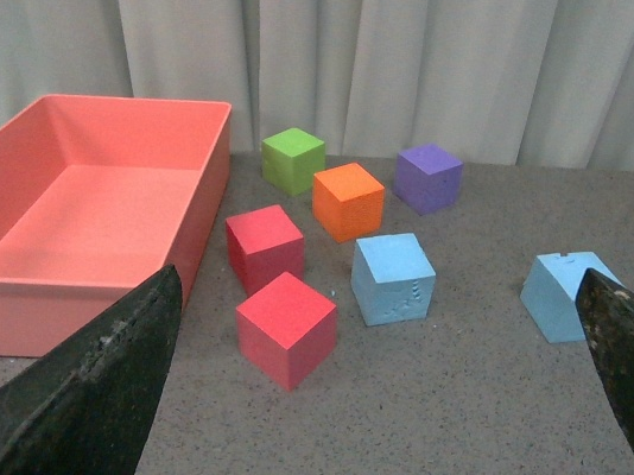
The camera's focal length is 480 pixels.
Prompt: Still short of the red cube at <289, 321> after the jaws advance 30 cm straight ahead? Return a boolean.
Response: False

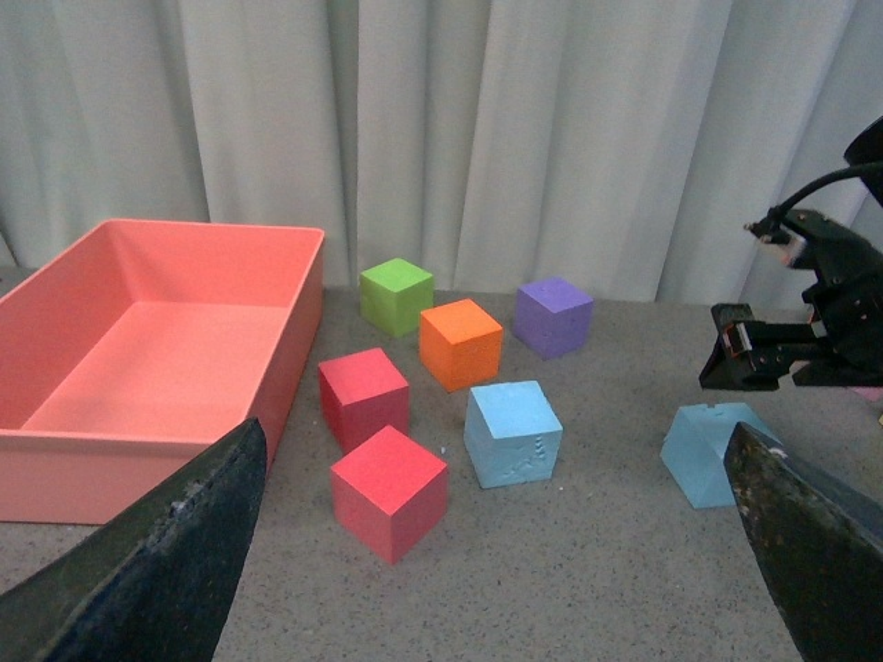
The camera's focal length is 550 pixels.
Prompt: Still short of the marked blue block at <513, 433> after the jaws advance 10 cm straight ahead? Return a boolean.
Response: True

